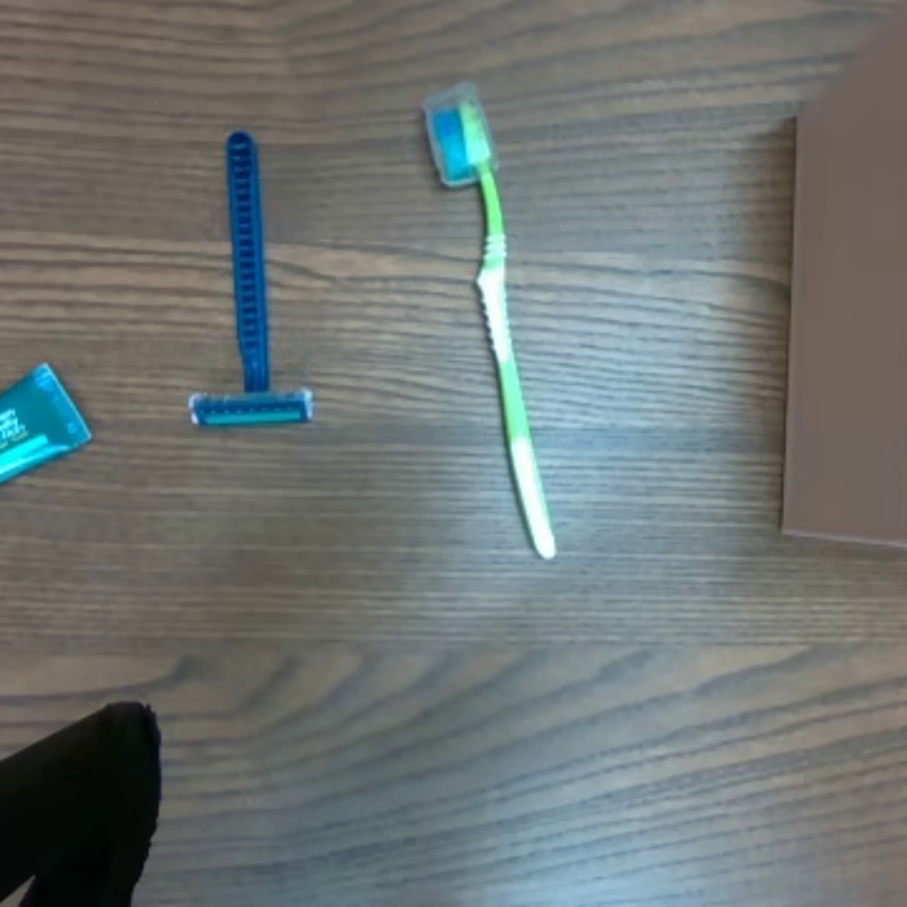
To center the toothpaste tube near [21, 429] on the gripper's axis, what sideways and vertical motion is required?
left 0.197 m / down 0.049 m
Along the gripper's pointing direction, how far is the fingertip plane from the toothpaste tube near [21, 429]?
0.198 m
